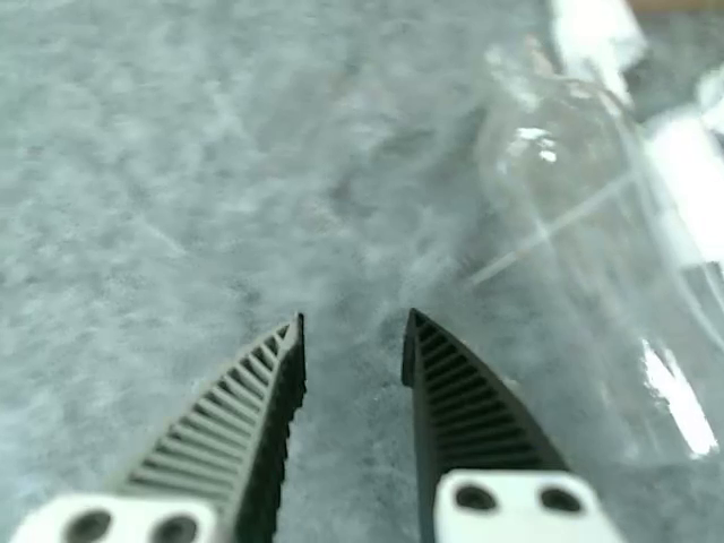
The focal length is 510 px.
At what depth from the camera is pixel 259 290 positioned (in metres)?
0.15

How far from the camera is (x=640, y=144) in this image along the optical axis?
0.15m

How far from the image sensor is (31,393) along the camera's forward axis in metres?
0.14

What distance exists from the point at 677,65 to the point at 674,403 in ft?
0.34

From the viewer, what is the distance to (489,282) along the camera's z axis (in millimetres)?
144

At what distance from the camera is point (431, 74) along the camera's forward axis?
0.16m

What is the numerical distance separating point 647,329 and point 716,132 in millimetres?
64

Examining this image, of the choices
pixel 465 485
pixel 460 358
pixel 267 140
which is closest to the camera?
pixel 465 485

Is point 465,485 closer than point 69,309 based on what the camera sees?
Yes

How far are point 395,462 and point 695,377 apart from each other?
8.3 centimetres

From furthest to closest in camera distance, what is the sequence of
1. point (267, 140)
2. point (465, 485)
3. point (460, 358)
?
point (267, 140) → point (460, 358) → point (465, 485)

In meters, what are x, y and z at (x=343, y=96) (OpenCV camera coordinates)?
(-0.005, -0.056, 0.158)

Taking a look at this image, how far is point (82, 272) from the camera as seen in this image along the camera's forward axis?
15.1 cm

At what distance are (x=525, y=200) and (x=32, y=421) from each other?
0.502ft

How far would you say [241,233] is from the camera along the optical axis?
0.493 ft

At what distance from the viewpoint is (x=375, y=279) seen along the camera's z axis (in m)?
0.15

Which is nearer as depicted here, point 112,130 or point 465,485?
point 465,485

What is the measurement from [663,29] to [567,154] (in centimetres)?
5.4

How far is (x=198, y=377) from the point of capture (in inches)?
5.62

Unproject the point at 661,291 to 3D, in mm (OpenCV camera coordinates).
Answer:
(83, 4, 141)

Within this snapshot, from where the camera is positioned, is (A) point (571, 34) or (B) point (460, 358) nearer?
(B) point (460, 358)

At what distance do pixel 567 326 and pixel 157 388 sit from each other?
11.5cm

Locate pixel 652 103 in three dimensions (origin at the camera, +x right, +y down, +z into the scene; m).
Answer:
(0.088, -0.052, 0.155)
